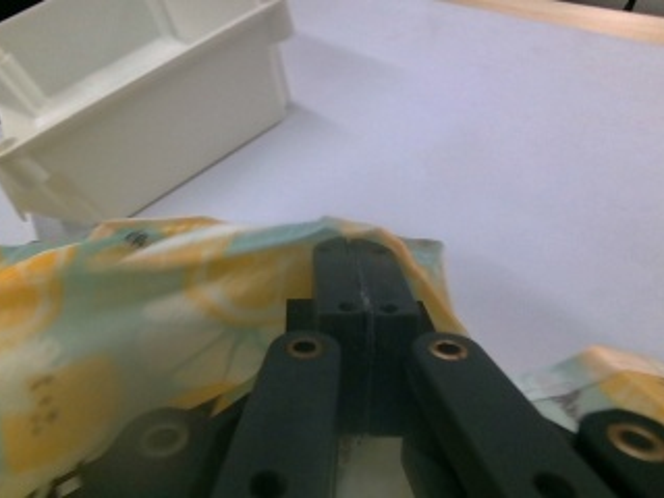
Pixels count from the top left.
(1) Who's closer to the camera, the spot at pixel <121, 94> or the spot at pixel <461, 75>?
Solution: The spot at pixel <121, 94>
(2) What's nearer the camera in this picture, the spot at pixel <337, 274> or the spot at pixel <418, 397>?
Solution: The spot at pixel <418, 397>
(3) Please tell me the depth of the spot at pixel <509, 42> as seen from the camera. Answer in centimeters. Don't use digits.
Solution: Thirty-two centimetres
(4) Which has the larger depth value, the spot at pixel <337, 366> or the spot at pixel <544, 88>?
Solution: The spot at pixel <544, 88>
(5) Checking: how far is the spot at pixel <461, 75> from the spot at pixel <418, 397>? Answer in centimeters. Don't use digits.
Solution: Twenty-nine centimetres
